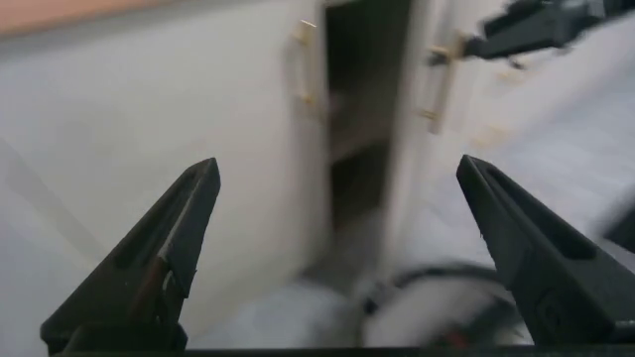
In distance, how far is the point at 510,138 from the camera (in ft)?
3.192

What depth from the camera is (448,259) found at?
928 mm

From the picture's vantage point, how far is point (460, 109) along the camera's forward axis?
0.692m

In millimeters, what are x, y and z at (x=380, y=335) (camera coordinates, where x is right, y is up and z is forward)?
(116, -277, 589)

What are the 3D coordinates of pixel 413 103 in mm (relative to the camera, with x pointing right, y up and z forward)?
(169, 140, 567)

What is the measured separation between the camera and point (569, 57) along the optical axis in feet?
2.821

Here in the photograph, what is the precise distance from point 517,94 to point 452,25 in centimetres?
41.1

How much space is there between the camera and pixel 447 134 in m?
0.720

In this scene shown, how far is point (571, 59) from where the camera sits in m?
0.876

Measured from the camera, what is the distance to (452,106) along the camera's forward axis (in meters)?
0.664

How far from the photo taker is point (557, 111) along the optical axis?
1.079 metres

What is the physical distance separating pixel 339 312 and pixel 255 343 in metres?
0.216

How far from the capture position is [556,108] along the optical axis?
104.9cm

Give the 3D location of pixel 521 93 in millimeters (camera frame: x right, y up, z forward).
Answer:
(517, 227, 813)
